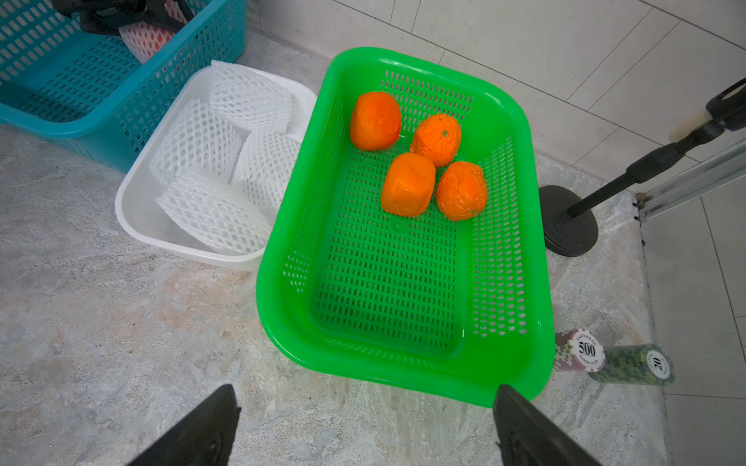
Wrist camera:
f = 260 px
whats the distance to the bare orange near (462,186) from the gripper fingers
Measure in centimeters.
Looks like 29.3 centimeters.
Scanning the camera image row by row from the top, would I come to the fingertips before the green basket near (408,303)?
No.
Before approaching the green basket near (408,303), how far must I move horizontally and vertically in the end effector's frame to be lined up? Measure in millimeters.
The in-plane displacement from the gripper axis to the green basket near (408,303) amounts to 56 millimeters right and 118 millimeters down.
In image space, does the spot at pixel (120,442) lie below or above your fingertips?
The spot at pixel (120,442) appears below the fingertips in the photo.
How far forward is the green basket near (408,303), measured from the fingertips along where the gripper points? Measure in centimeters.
20.2 centimeters in the pointing direction.
